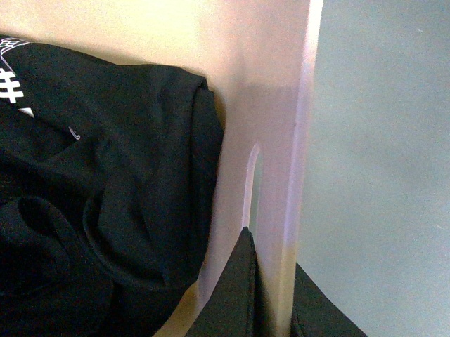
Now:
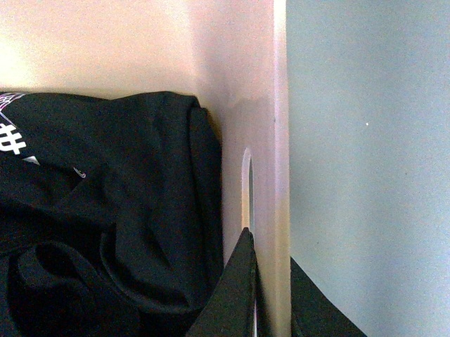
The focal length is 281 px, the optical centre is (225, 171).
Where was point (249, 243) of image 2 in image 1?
on the gripper
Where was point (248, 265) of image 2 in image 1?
on the gripper
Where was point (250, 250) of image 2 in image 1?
on the gripper
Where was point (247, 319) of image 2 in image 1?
on the gripper
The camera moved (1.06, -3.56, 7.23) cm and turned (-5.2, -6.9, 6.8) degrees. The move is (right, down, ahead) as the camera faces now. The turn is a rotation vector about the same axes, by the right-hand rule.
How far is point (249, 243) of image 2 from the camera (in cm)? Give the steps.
Match in image 1: it moves with the camera, so can't triangulate
Estimated depth ≈ 8.5 cm
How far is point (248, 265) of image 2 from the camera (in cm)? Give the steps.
Match in image 1: it moves with the camera, so can't triangulate
Estimated depth ≈ 7.6 cm
